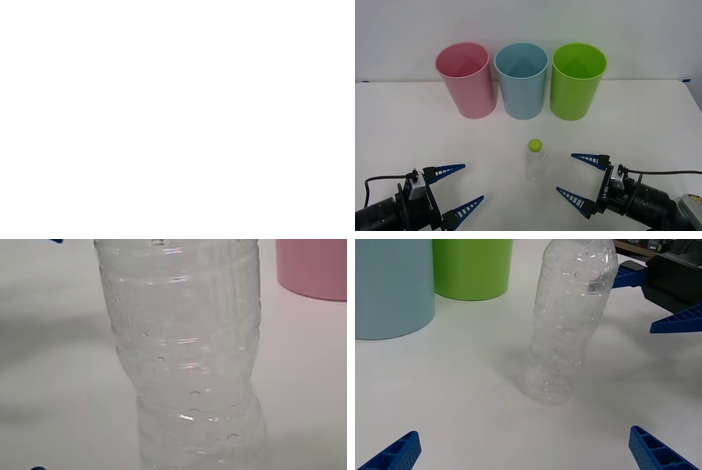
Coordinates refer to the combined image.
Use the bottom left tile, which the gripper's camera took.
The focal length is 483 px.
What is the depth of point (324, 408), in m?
0.32
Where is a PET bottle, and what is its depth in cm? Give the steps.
Position in the image: (185, 312)
Opposite edges: (105, 302), (259, 293)
Apparent span = sqrt((259 - 105)**2 + (302 - 293)**2) = 154 px
Physical span ~ 5.9 cm
Depth = focal length * physical span / apparent span = 483 * 5.9 / 154 = 18.5 cm
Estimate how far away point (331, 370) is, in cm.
36.1
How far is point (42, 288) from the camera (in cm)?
57.4
